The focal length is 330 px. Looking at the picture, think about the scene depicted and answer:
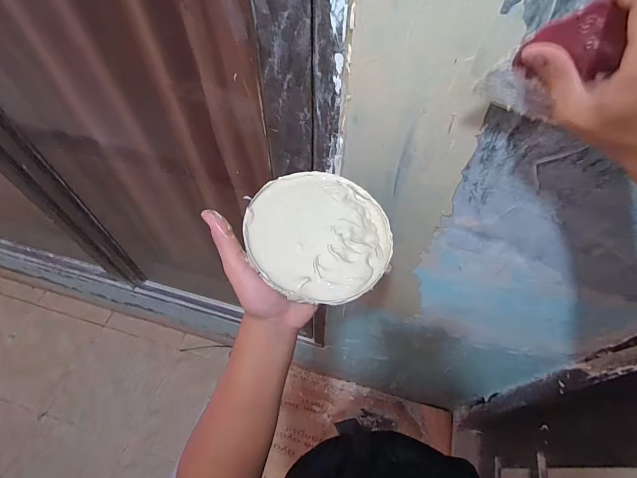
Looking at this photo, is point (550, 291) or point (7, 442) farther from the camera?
point (7, 442)

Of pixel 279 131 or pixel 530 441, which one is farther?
pixel 530 441

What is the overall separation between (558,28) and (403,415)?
1420mm

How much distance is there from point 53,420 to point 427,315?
1468 mm

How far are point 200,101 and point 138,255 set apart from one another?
2.257 ft

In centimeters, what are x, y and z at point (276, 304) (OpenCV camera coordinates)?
(-4.0, 6.3, 31.5)

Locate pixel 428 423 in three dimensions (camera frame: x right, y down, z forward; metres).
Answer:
(0.446, 0.746, 1.337)

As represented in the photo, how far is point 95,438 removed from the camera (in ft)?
4.120

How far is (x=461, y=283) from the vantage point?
2.067 feet

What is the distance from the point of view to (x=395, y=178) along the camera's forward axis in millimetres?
472

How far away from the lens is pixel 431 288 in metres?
0.673

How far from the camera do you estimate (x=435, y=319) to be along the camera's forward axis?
769 mm

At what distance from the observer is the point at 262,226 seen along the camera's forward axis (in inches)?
13.23

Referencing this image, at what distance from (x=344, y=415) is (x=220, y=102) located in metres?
1.228

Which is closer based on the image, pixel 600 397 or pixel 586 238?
pixel 586 238

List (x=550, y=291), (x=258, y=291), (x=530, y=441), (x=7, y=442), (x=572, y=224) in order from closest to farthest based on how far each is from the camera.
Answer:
(x=258, y=291), (x=572, y=224), (x=550, y=291), (x=530, y=441), (x=7, y=442)

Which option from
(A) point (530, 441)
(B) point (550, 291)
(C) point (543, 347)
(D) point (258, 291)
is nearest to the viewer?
(D) point (258, 291)

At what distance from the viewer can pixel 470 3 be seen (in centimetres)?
29.1

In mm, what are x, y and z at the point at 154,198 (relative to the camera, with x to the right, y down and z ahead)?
(-562, -140, 1133)

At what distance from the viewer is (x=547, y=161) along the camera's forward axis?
1.267ft

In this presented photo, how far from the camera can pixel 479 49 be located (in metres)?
0.316

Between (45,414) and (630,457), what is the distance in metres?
1.829

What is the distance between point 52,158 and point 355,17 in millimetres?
919
